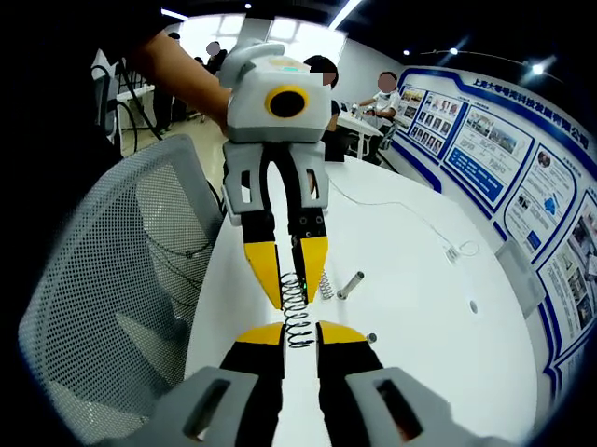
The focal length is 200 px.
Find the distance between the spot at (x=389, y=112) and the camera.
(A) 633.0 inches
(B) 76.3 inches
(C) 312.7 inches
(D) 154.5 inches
(B) 76.3 inches
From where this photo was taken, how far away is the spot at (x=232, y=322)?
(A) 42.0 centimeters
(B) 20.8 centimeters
(B) 20.8 centimeters
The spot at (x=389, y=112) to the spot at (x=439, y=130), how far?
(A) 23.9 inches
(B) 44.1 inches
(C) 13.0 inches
(B) 44.1 inches
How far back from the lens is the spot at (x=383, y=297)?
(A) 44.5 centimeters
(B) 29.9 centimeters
(B) 29.9 centimeters
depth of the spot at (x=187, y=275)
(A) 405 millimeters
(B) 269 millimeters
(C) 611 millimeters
(B) 269 millimeters
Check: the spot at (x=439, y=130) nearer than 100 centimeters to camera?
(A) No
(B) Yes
(A) No
